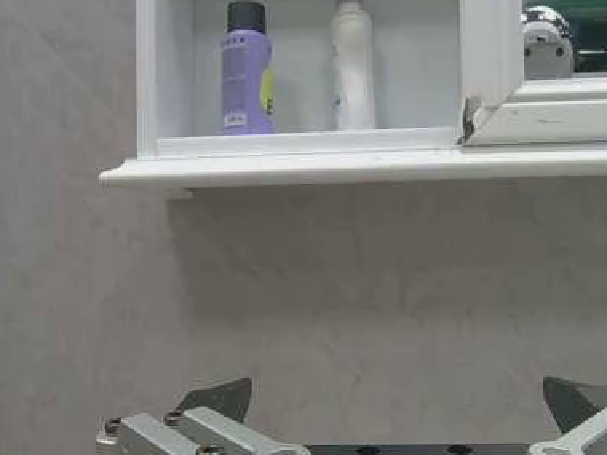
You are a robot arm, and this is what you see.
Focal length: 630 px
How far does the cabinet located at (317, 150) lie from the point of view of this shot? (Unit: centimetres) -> Approximately 50.6 centimetres.
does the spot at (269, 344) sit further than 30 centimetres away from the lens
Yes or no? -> Yes.
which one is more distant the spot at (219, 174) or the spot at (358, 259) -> The spot at (358, 259).
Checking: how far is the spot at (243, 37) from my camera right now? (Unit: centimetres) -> Approximately 53.9 centimetres.
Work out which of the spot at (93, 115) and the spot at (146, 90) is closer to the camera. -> The spot at (146, 90).
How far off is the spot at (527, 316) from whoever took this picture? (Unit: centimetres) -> Approximately 56.2 centimetres.
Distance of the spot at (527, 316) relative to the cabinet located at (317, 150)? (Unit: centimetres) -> Approximately 25.0 centimetres.
